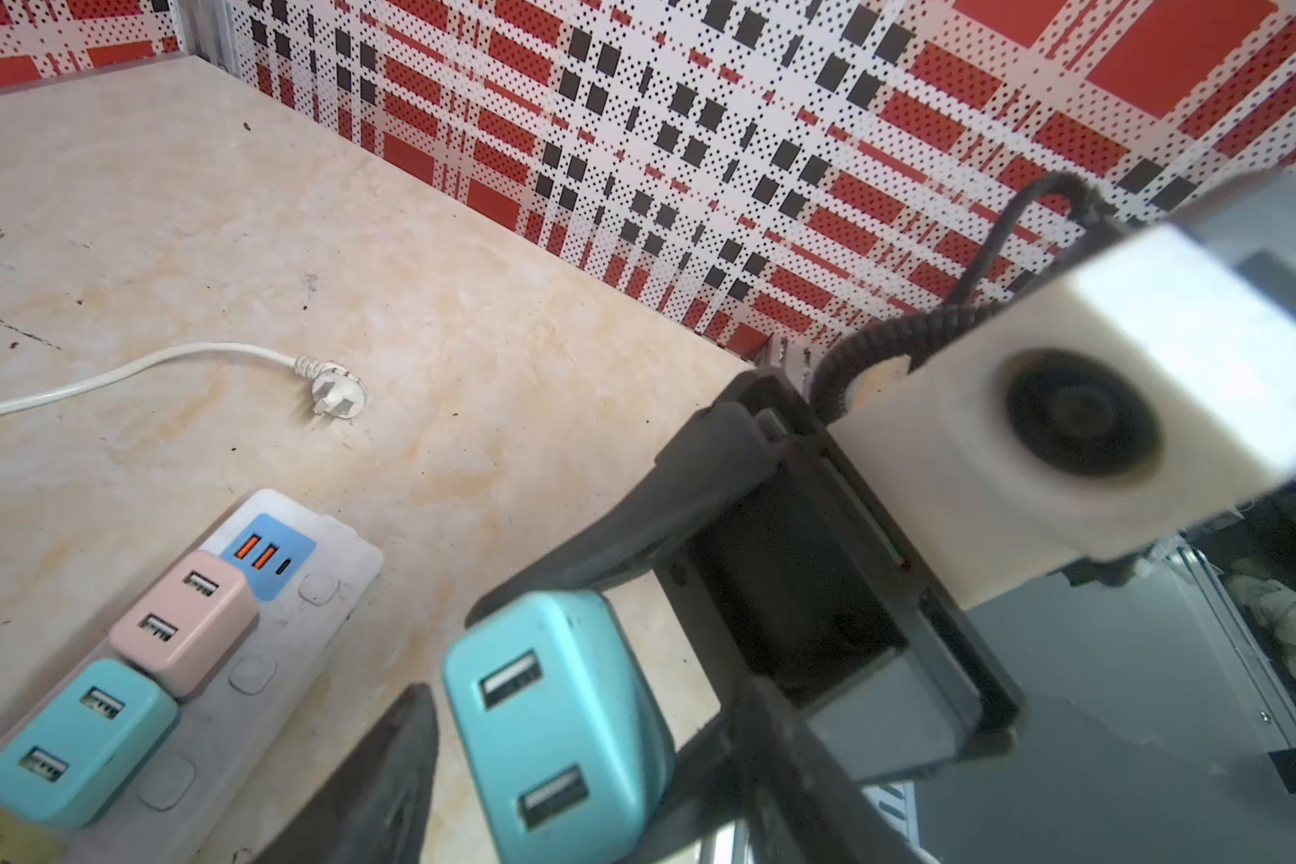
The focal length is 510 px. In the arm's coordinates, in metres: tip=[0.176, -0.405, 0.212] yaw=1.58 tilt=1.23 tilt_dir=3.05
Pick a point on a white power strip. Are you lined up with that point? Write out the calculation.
White power strip: pixel (148, 832)
Going straight down, the gripper lands at: (582, 715)
Offset right in the image ~ -0.115 m
Offset up in the image ~ -0.002 m
Image right, in the arm's axes = (cos(yaw), sin(yaw)) = (cos(1.58), sin(1.58)) = (-0.009, 1.000)
Image up, in the arm's axes = (-sin(yaw), cos(yaw)) = (-1.000, -0.009)
Move = offset right * image right + offset up * image up = -0.115 * (-0.009, 1.000) + (-0.002) * (-1.000, -0.009) = (0.003, -0.115) m
Target = tip + move = (0.176, -0.405) + (0.003, -0.115) = (0.179, -0.520) m
Distance to move = sqrt(0.003**2 + (-0.115)**2) = 0.115 m
Lined up (within 0.02 m)? 0.115 >= 0.02, so no
